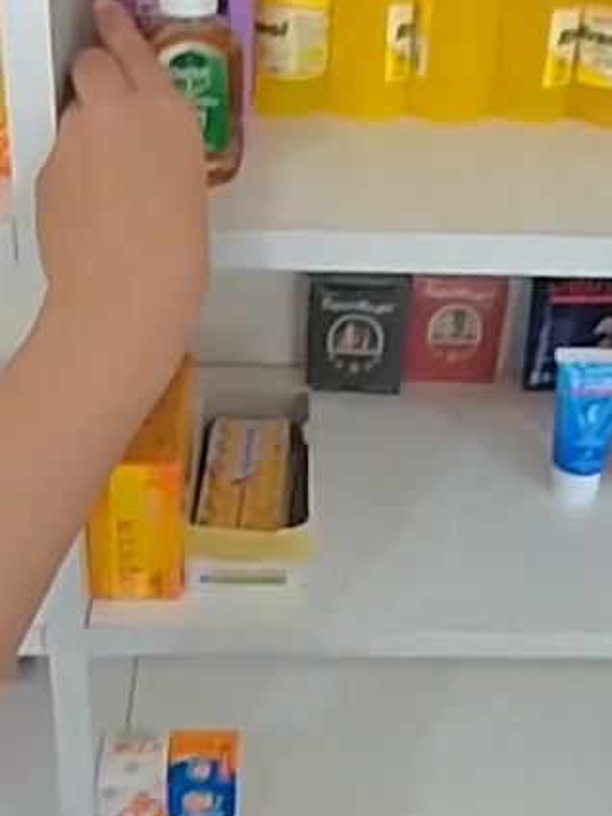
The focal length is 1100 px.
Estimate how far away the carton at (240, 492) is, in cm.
61.7
